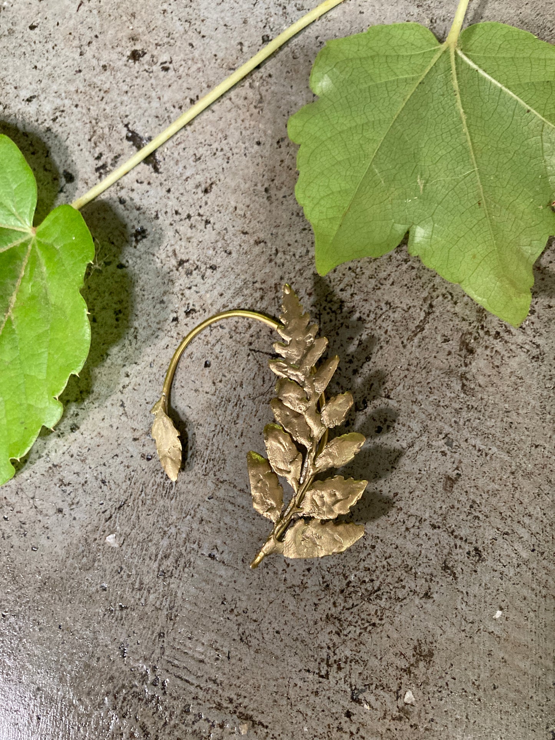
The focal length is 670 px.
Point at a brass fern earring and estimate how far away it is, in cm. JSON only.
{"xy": [289, 440], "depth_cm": 14.9}
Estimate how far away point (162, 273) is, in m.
0.16
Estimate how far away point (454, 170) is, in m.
0.14
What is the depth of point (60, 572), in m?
0.17
